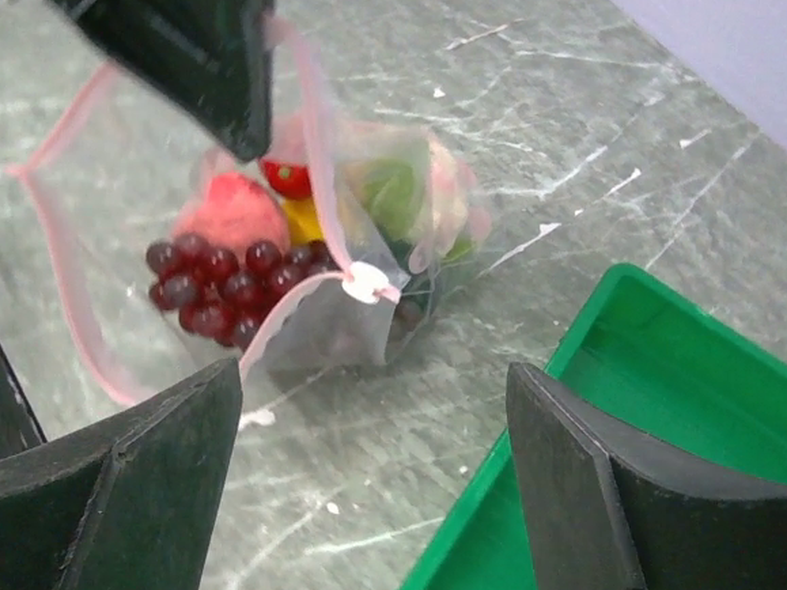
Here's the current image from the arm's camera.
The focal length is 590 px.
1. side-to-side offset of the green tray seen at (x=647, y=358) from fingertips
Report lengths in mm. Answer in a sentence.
The side offset from the fingertips to the green tray works out to 207mm to the right.
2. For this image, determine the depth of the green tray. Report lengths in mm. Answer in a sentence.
The z-distance from the camera to the green tray is 473mm.
